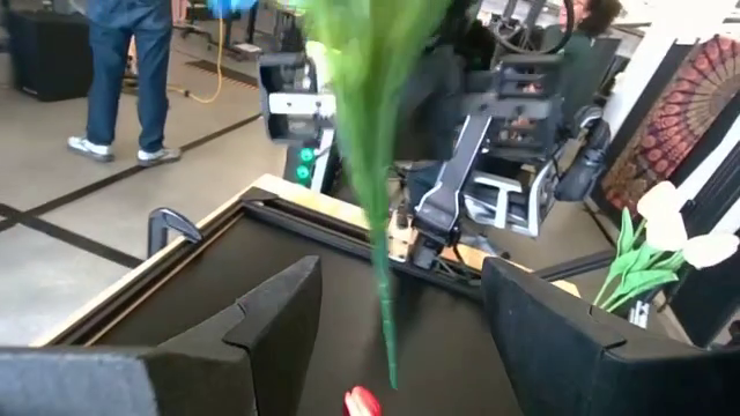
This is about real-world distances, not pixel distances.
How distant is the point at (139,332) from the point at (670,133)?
It's about 3747 millimeters.

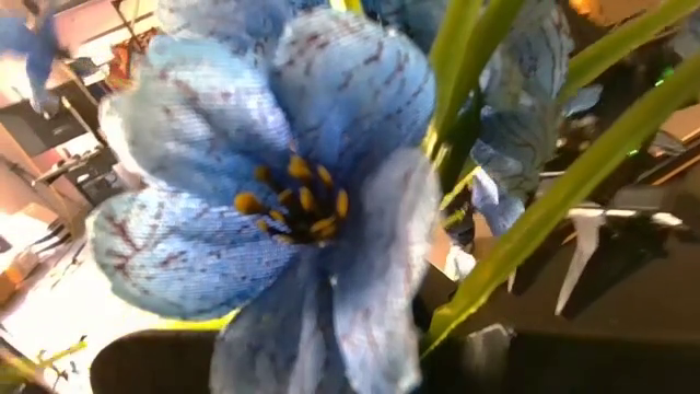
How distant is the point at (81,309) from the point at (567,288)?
It's about 3346 millimeters.

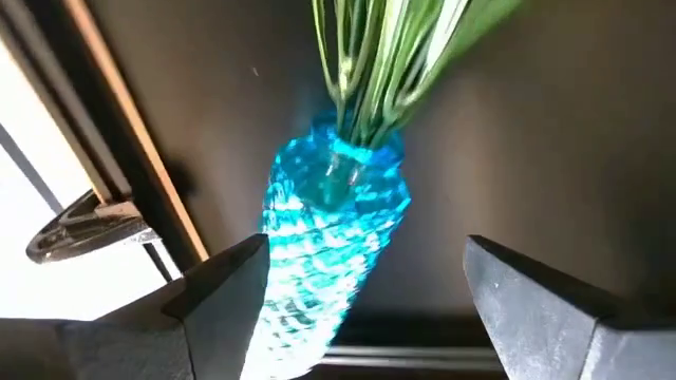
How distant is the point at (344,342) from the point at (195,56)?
It's about 190 millimeters.

